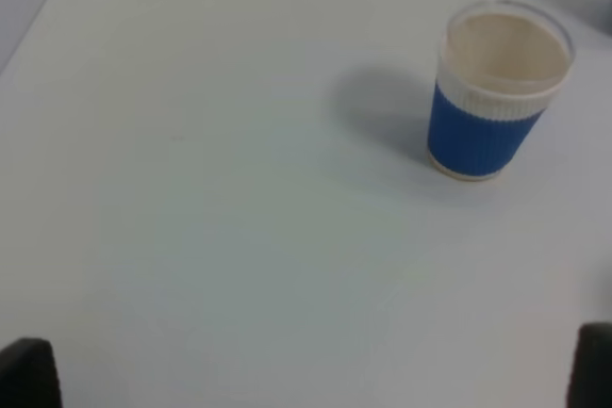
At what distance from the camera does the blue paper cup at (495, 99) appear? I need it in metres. 0.350 m
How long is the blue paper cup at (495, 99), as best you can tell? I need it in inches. 4.2 in
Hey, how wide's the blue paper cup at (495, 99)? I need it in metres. 0.062 m
